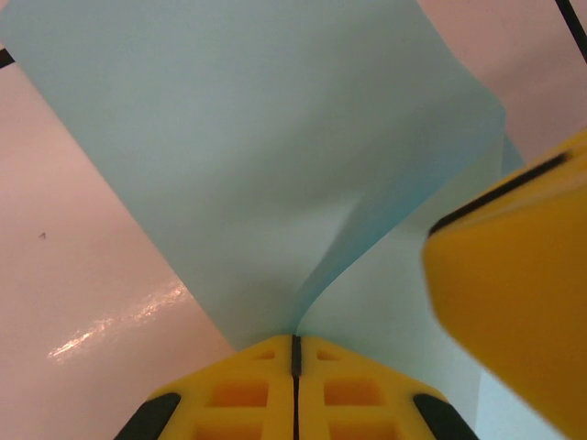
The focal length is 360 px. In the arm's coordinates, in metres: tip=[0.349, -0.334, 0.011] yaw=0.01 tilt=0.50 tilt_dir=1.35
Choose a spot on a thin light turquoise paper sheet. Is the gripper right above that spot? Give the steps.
Thin light turquoise paper sheet: at (268, 135)
Going straight down, the gripper lands at: (296, 351)
Gap right in the image ≈ -0.007 m
Gap up in the image ≈ 0.056 m
Image right, in the arm's axes = (cos(yaw), sin(yaw)) = (cos(0.01), sin(0.01)) = (1.000, 0.010)
Image up, in the arm's axes = (-sin(yaw), cos(yaw)) = (-0.010, 1.000)
Move = gap right × image right + gap up × image up = -0.007 × (1.000, 0.010) + 0.056 × (-0.010, 1.000) = (-0.008, 0.056) m
Goal = tip + move = (0.349, -0.334) + (-0.008, 0.056) = (0.341, -0.278) m
Length of the move = √((-0.008)² + 0.056²) = 0.057 m
Lined up (within 0.02 m)? 0.057 ≥ 0.02, so no
